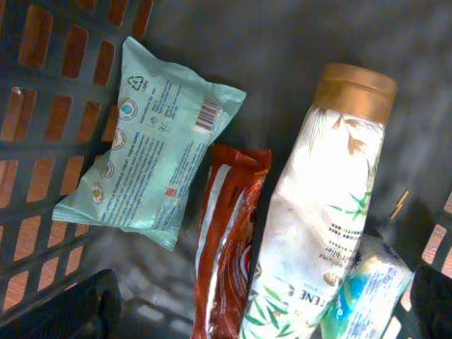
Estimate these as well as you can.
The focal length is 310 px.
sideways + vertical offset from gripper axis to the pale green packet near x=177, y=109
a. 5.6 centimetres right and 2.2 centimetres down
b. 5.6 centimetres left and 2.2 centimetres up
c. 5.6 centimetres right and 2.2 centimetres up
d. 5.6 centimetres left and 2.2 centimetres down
b

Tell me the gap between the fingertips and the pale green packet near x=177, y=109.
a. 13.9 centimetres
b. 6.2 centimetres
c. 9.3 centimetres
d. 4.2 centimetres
a

